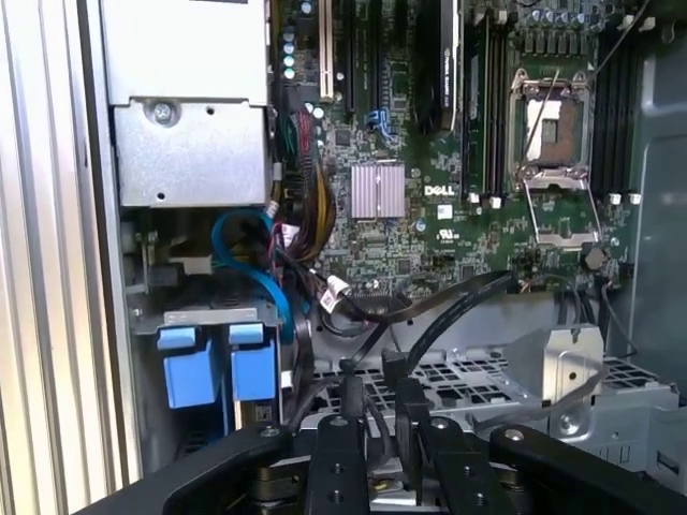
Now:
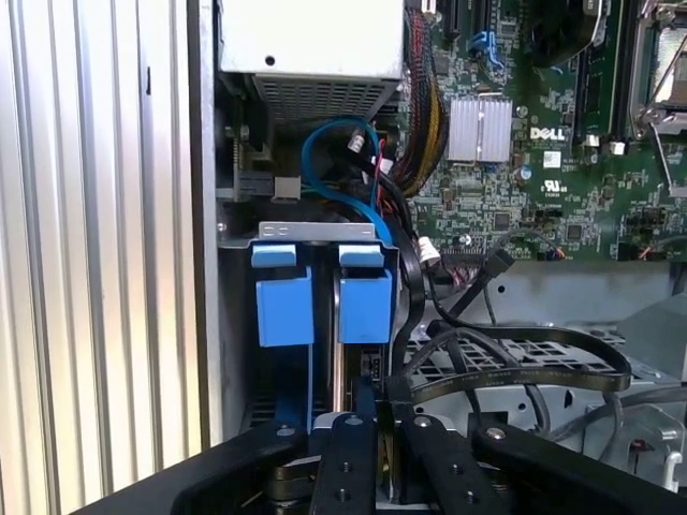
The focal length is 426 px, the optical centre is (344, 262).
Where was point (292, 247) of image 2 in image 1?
[191, 330]
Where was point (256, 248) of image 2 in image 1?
[162, 332]
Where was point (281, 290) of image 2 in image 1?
[184, 363]
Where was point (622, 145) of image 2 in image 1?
[499, 200]
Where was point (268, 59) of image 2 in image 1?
[160, 195]
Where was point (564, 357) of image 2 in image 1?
[457, 382]
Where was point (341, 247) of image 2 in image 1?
[231, 327]
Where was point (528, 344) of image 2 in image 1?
[432, 370]
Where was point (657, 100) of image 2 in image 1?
[529, 159]
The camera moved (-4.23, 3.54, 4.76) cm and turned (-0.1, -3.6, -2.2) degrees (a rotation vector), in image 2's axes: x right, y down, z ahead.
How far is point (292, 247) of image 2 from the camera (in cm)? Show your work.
Same point in image 1: (191, 330)
Lens distortion: small
Without the rotation = (191, 330) rotated by (0.1, 3.6, 2.2) degrees = (218, 323)
Parallax in y = 323 - 247 = 76 px
Pixels from centre = 323 - 262 = 61 px
Depth = (focal length * move down - pixels from centre * move ahead) / parallax = (426 * 3.54 - 61 * 4.76) / 76 = (1508.04 - 290.36) / 76 = 1217.68 / 76 = 16.0 cm
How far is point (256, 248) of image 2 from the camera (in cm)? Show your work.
Same point in image 1: (162, 332)
Lens distortion: small
Without the rotation = (162, 332) rotated by (0.1, 3.6, 2.2) degrees = (190, 323)
Parallax in y = 323 - 248 = 75 px
Pixels from centre = 323 - 262 = 61 px
Depth = (focal length * move down - pixels from centre * move ahead) / parallax = (426 * 3.54 - 61 * 4.76) / 75 = (1508.04 - 290.36) / 75 = 1217.68 / 75 = 16.2 cm
